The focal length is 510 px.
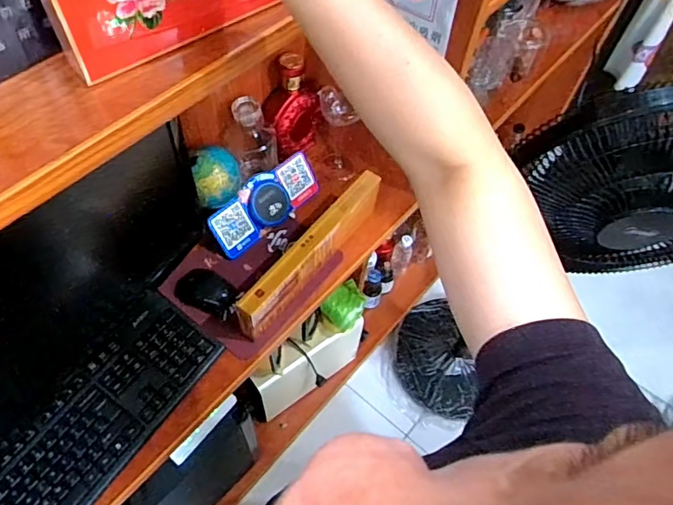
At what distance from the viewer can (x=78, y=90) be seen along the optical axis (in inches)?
13.08

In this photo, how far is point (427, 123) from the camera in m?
0.321

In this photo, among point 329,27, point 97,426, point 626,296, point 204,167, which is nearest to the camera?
point 329,27

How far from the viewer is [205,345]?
0.740 meters

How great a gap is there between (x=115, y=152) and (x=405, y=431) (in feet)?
4.091

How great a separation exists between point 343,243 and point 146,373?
0.367 meters

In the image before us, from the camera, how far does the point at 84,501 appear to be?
24.42 inches

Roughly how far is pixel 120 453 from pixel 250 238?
375mm

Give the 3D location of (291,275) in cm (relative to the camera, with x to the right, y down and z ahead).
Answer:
(-6.7, 3.5, 74.6)

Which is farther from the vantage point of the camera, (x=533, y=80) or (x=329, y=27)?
(x=533, y=80)

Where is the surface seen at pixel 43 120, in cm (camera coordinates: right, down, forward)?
(-18.9, -8.5, 31.7)

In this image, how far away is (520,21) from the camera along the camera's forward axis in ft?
3.462

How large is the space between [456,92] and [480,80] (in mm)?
744

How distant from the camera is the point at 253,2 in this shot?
0.378 m

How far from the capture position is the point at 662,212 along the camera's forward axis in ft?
2.249

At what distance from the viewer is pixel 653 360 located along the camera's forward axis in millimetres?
1551

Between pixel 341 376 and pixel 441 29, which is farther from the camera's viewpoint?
pixel 341 376

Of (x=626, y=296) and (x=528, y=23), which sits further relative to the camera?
(x=626, y=296)

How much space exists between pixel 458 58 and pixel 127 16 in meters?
0.494

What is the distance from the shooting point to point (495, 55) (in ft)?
3.537

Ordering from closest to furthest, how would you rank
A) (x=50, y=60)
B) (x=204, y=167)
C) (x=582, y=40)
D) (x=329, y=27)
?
(x=329, y=27) < (x=50, y=60) < (x=204, y=167) < (x=582, y=40)

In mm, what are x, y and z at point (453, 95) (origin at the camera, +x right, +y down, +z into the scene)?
(73, -99, 324)

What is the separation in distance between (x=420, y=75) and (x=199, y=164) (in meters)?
0.508
